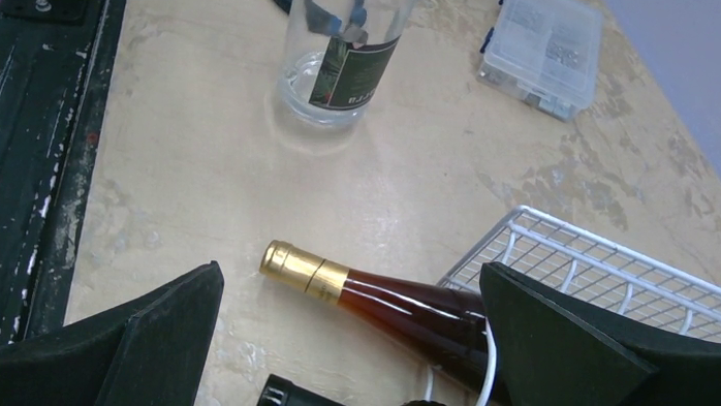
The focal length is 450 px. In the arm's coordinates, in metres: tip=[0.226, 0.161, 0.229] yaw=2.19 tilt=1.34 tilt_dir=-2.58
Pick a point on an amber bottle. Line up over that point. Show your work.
Amber bottle: at (428, 315)
Spot straight below the gripper: (282, 381)
Offset right in the picture ≈ 0.092 m
Offset up in the picture ≈ 0.034 m
Picture right, in the arm's axes = (cos(yaw), sin(yaw)) = (cos(2.19), sin(2.19)) = (-0.580, 0.814)
Picture up, in the arm's axes = (-sin(yaw), cos(yaw)) = (-0.814, -0.580)
Move = offset right × picture right + offset up × picture up = 0.092 × (-0.580, 0.814) + 0.034 × (-0.814, -0.580) = (-0.081, 0.055) m
Target = tip + move = (0.226, 0.161) + (-0.081, 0.055) = (0.145, 0.216) m
Distance to move = √((-0.081)² + 0.055²) = 0.098 m
Lined up before the move (within 0.02 m)? 0.098 ≥ 0.02, so no
